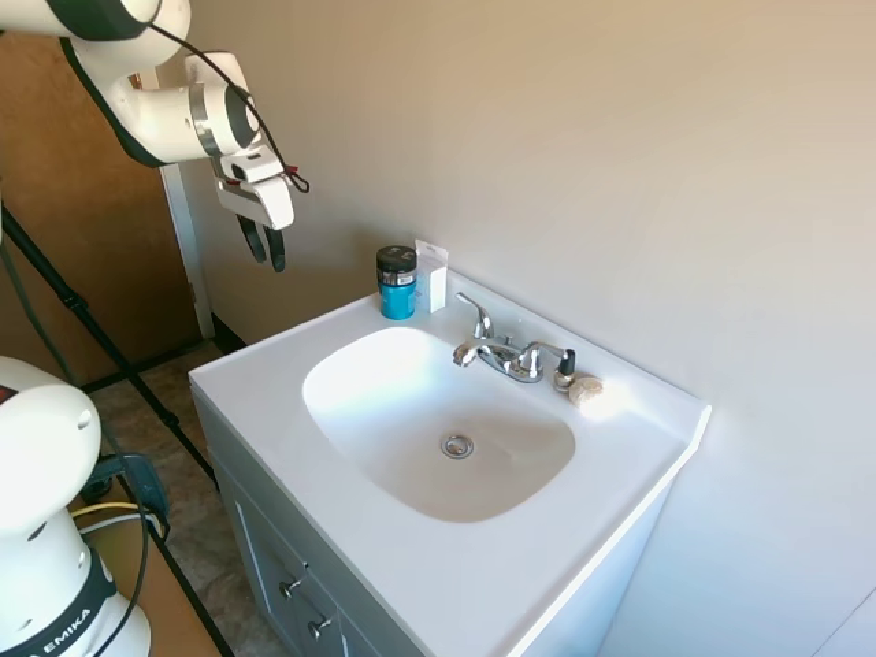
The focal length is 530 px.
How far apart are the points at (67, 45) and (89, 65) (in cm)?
2.4
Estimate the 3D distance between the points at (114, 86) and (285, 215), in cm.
29.2
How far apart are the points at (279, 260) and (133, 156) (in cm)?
27.9
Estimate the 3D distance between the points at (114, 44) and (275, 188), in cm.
32.7
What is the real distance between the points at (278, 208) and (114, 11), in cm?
48.8
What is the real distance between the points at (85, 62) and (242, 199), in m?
0.34
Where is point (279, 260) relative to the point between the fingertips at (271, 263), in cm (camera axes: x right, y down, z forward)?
2.5, -0.1, -3.3
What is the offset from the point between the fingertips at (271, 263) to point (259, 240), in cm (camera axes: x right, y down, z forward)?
-2.1, -4.2, -0.4
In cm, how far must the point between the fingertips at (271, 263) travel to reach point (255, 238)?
5.2
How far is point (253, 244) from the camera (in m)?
0.96
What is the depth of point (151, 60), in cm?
53.9
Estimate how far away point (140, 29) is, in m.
0.37
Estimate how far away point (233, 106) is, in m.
0.71
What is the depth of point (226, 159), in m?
0.82
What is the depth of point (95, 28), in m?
0.35
